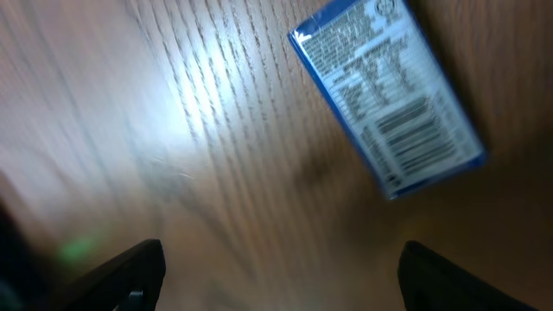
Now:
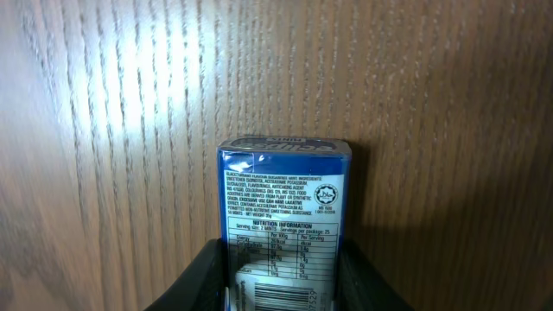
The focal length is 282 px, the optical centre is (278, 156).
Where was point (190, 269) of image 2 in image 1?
on the gripper
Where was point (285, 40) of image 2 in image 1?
out of view
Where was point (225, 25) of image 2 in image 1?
out of view
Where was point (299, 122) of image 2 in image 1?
out of view
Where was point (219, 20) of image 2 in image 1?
out of view
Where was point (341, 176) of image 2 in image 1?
out of view
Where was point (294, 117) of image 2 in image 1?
out of view
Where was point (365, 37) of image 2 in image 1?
out of view
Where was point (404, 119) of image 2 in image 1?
out of view
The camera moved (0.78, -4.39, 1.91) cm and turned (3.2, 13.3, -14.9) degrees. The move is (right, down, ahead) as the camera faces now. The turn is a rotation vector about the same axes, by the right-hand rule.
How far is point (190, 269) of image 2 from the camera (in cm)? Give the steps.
Same point in image 1: it moves with the camera, so can't triangulate
Depth ~ 7.1 cm
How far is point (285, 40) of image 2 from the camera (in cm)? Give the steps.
Same point in image 1: out of view, so can't triangulate
Depth ~ 9.1 cm
